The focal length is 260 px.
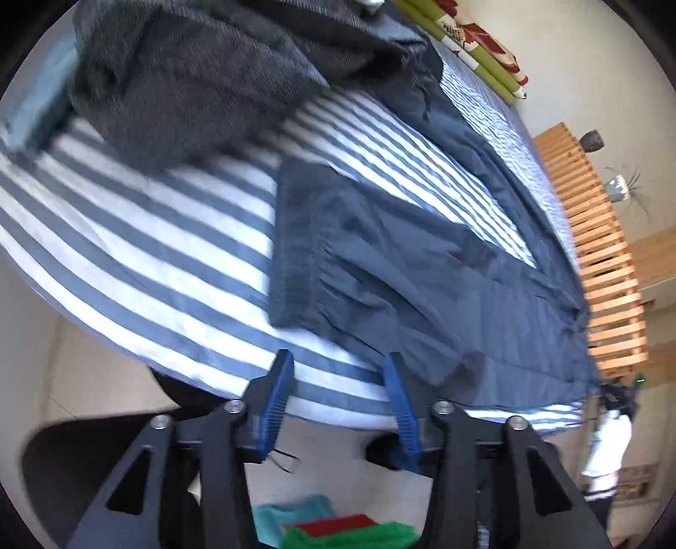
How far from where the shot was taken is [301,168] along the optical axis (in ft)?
0.62

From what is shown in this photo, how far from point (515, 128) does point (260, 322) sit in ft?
4.33

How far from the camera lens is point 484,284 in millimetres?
268

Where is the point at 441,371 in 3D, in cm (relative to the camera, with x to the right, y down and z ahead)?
(8.6, 6.9, 19.8)

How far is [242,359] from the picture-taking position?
0.13 meters

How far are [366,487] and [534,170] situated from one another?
126.5 centimetres

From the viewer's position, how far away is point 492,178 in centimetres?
35.5

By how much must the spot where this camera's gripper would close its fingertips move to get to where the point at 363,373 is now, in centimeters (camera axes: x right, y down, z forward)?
(1.7, 2.3, 4.0)

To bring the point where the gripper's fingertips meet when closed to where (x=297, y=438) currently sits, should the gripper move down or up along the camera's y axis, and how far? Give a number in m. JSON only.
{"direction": "down", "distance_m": 0.401}

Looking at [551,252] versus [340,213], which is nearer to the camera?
[340,213]

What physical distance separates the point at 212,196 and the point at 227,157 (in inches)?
1.50

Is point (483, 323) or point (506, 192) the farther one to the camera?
point (506, 192)

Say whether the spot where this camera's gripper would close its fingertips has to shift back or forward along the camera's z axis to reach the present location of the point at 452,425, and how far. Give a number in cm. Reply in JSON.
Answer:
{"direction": "back", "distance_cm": 6.4}

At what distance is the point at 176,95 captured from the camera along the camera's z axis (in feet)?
0.30

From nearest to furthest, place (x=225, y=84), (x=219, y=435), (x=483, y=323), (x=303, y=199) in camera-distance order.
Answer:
(x=219, y=435)
(x=225, y=84)
(x=303, y=199)
(x=483, y=323)

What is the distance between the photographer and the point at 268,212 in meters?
0.17

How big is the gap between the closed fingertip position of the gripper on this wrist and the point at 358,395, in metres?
0.05

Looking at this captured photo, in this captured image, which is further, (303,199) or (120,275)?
(303,199)

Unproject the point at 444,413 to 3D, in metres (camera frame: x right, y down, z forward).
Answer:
(0.034, 0.040, 0.072)

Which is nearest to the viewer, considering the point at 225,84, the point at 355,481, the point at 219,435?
the point at 219,435

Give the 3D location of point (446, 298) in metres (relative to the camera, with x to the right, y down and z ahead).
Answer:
(0.100, 0.009, 0.229)

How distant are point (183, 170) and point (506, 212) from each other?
18.11 inches

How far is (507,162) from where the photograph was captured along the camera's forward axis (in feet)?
1.54

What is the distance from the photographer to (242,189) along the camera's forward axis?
0.16 meters

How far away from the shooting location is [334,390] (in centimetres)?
15.7

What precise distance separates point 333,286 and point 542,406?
0.37 m

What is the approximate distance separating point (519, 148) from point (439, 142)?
637mm
